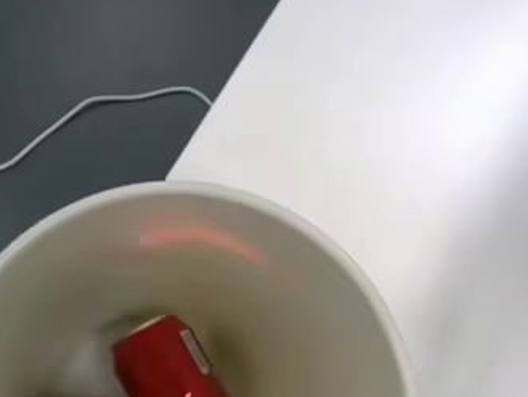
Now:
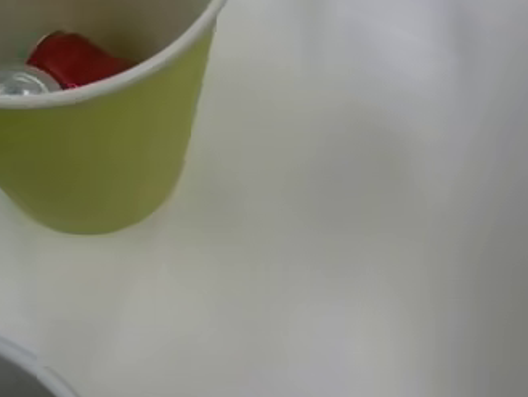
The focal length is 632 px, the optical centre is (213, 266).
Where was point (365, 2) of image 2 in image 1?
[492, 352]
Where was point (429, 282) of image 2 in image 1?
out of view
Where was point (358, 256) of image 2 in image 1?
out of view
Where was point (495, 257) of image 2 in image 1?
out of view
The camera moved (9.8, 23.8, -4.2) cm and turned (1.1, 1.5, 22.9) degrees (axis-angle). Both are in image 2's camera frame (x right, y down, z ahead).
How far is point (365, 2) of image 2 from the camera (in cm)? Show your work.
Same point in image 1: (492, 352)
Lens distortion: small
Without the rotation = (492, 352) rotated by (-1.1, -1.5, -22.9) degrees = (487, 252)
Disparity in y = 252 - 2 = 250 px
Pixels from centre = 252 - 266 = -14 px
Depth = (focal length * move down - pixels from centre * move ahead) / disparity = (632 * 23.8 - (-14) * (-4.2)) / 250 = (15041.6 - 58.8) / 250 = 14982.8 / 250 = 59.9 cm
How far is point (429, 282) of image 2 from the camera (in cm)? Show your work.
Same point in image 1: out of view, so can't triangulate
Estimated depth ~ 50.9 cm
